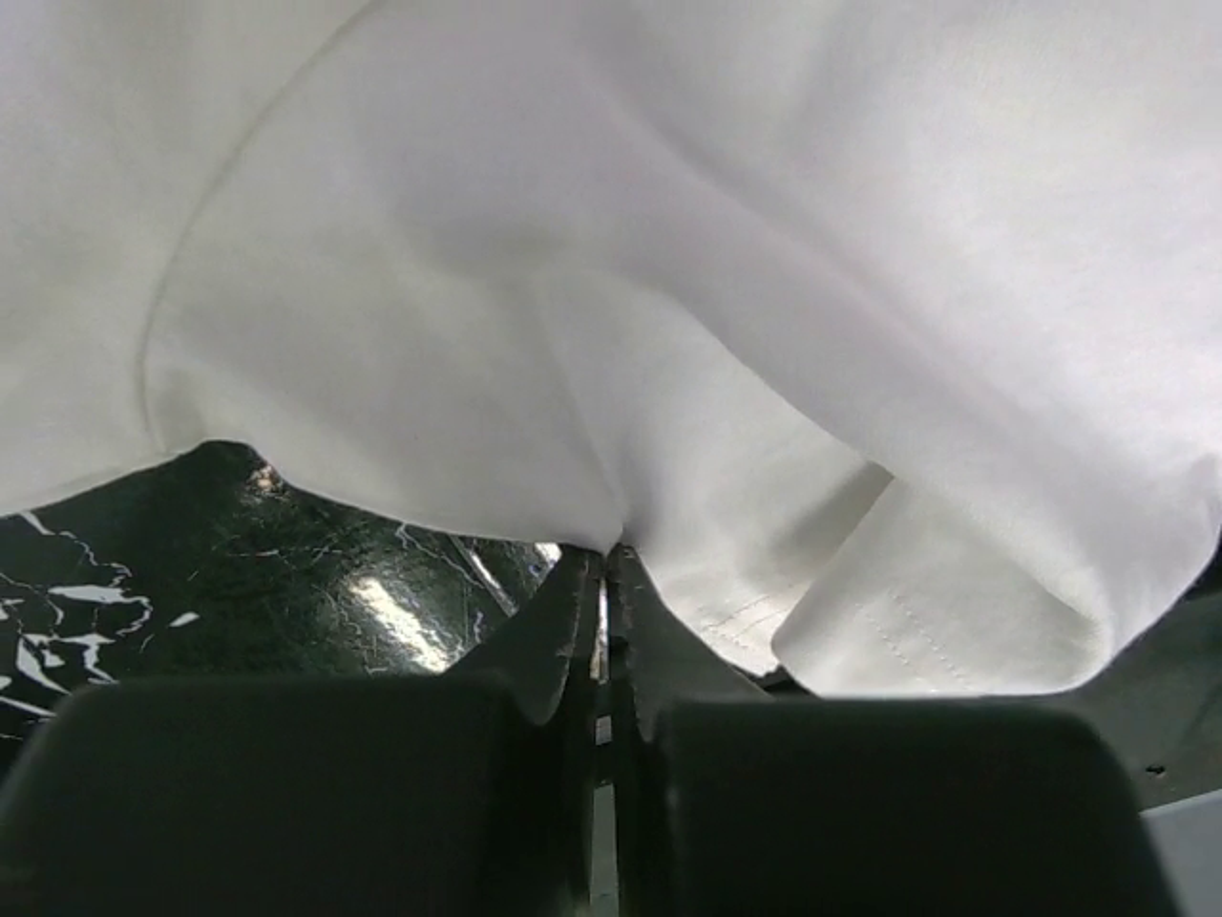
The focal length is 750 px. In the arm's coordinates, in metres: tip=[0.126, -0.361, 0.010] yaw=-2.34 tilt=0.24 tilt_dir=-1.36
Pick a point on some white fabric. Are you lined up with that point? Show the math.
White fabric: pixel (592, 272)
Where the gripper would land: (604, 562)
Error right in the picture: about -0.002 m
Error up in the picture: about 0.061 m
Picture right, in the arm's axes = (cos(yaw), sin(yaw)) = (cos(-2.34), sin(-2.34)) = (-0.696, -0.718)
Picture up, in the arm's axes = (-sin(yaw), cos(yaw)) = (0.718, -0.696)
Move = error right * picture right + error up * picture up = -0.002 * (-0.696, -0.718) + 0.061 * (0.718, -0.696) = (0.045, -0.041) m
New position = tip + move = (0.126, -0.361) + (0.045, -0.041) = (0.171, -0.402) m
Distance to move = sqrt(0.045^2 + (-0.041)^2) = 0.061 m
Lined up (within 0.02 m)? 0.061 >= 0.02, so no
